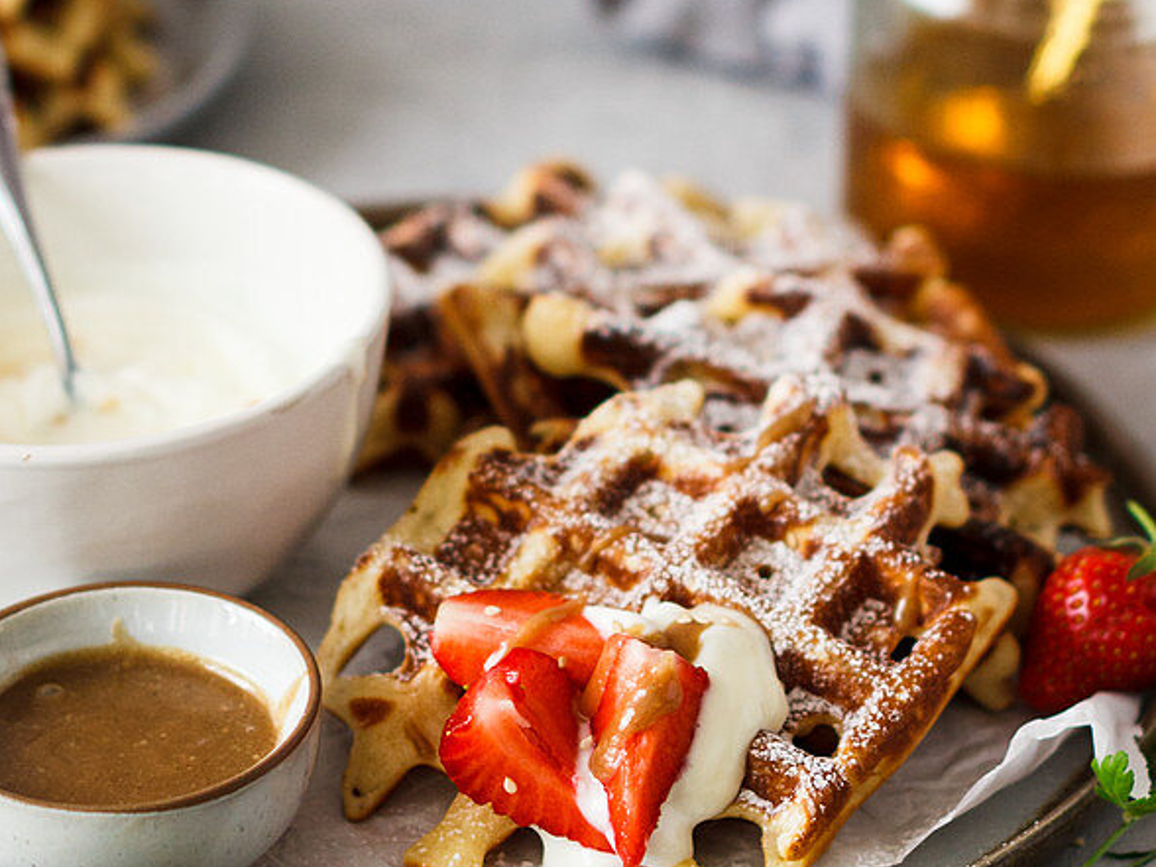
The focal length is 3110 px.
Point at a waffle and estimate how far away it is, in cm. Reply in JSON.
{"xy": [751, 333], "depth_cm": 69.8}
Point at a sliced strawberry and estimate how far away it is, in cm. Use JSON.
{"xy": [641, 736], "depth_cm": 57.0}
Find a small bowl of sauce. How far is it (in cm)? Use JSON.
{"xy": [120, 740], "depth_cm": 58.5}
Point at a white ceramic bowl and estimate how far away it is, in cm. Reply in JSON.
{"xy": [87, 484], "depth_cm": 59.9}
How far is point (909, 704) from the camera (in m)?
0.597
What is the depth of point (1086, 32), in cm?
74.9
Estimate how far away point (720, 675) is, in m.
0.588
